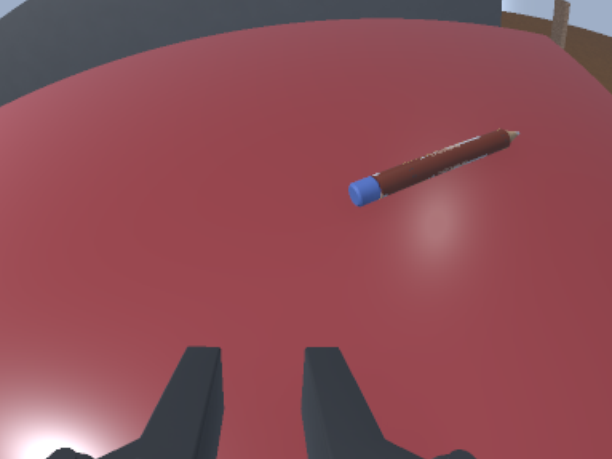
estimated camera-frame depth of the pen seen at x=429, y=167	15.3cm
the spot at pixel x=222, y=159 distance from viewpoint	19.3cm
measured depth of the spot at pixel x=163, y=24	59.5cm
